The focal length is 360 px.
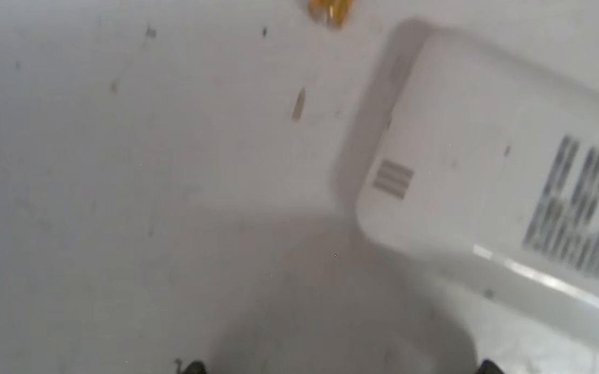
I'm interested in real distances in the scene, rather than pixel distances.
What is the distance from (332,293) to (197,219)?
0.137ft

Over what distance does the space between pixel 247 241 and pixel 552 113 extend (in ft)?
0.271

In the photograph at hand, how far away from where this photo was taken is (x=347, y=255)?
0.331ft

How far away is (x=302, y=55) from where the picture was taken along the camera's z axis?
0.100 meters

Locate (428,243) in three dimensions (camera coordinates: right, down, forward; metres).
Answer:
(0.032, 0.013, 0.087)

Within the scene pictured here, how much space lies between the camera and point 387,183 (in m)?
0.086

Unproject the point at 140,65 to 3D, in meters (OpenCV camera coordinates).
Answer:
(-0.043, -0.032, 0.106)

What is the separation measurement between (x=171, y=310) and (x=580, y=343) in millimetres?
112

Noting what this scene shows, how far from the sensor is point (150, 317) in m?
0.108

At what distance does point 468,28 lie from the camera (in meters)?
0.093

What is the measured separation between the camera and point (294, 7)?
100 millimetres

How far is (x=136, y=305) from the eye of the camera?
0.354 feet

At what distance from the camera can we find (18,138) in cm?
11.1

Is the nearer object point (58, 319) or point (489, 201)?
point (489, 201)

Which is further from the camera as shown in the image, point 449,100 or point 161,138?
point 161,138

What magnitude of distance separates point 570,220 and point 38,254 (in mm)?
138

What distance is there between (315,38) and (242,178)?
0.136 ft

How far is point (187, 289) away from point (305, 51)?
0.069 metres

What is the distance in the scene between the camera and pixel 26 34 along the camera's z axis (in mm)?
110

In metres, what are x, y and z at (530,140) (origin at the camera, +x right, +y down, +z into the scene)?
(0.055, -0.010, 0.080)
